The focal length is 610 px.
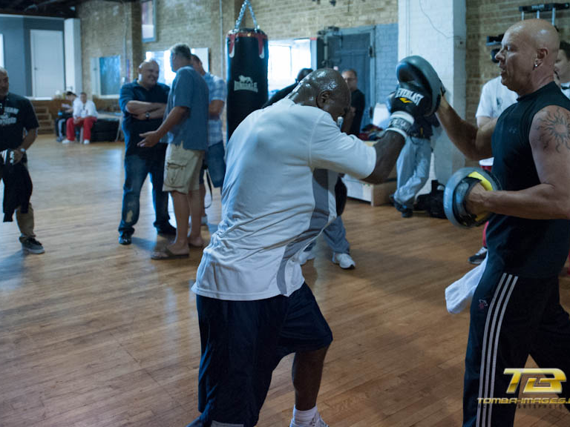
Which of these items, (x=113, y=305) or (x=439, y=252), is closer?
(x=113, y=305)

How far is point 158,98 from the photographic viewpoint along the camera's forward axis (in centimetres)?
496

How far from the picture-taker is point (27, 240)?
4906 millimetres

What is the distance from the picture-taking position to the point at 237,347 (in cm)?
178

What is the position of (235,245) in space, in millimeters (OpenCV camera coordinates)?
(-147, 96, 1830)

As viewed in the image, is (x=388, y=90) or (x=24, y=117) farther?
(x=388, y=90)

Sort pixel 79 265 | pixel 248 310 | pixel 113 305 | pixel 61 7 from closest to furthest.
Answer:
1. pixel 248 310
2. pixel 113 305
3. pixel 79 265
4. pixel 61 7

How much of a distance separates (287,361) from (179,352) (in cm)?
53

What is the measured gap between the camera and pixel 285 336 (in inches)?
77.9

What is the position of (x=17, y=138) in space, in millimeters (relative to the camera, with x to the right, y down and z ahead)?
(-2002, -558, 4602)

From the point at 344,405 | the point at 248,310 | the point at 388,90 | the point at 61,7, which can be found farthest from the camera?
the point at 61,7

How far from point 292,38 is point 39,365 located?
8.49m

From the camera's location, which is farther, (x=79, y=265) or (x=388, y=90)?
(x=388, y=90)

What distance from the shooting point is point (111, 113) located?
53.0 feet

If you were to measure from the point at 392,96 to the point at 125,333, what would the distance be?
1964 millimetres

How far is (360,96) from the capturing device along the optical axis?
20.8ft

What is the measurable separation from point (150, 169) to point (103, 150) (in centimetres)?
804

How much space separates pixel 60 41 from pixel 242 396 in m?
19.8

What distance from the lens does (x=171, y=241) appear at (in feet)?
17.0

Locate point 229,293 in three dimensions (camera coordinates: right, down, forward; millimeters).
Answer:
(-162, 236, 1803)

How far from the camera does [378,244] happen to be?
5105mm

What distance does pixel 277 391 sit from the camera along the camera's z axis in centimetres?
266

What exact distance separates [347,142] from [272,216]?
1.01 ft
